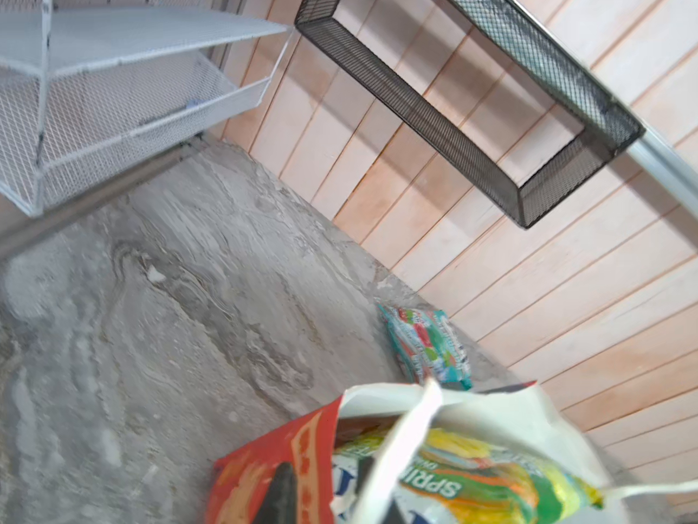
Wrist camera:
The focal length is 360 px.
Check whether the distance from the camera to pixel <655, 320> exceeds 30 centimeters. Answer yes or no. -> yes
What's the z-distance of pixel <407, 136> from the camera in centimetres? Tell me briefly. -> Estimated at 56.5 centimeters.
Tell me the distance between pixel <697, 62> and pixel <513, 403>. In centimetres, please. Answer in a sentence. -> It comes to 46.2 centimeters.
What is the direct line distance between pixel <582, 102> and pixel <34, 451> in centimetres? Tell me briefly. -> Best guess: 55.9 centimeters.
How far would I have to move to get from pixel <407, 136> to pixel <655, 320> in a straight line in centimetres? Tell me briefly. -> ~47.2 centimeters
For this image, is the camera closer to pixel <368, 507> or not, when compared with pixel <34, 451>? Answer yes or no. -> yes
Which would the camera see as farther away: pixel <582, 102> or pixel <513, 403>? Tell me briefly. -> Pixel <582, 102>, I'd say.
